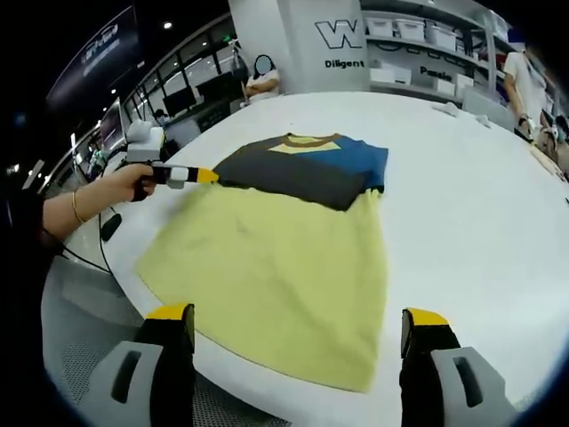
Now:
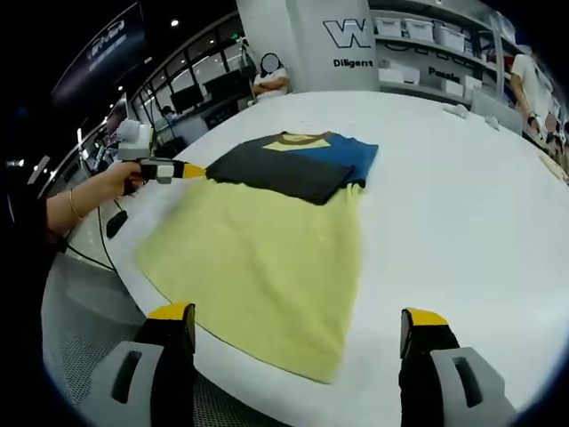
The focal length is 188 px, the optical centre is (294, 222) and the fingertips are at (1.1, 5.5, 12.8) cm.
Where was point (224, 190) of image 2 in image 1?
[234, 195]
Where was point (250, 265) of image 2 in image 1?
[265, 273]
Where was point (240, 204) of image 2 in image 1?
[253, 209]
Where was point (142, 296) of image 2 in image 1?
[143, 301]
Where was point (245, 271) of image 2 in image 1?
[260, 280]
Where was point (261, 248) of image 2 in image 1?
[278, 256]
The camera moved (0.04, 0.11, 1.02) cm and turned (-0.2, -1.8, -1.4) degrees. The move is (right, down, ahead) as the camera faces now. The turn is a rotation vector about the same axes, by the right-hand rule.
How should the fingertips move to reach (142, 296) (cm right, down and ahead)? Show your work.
Same point in image 1: (143, 301)
Lens distortion: too large to triangulate
Estimated depth ≈ 19.7 cm
Right of the camera ≈ -22.8 cm
Down from the camera ≈ 11.2 cm
Offset = (right, down, depth) - fingertips = (-22.8, 11.2, 19.7) - (1.1, 5.5, 12.8) = (-23.9, 5.7, 6.9) cm
Between the fingers? no
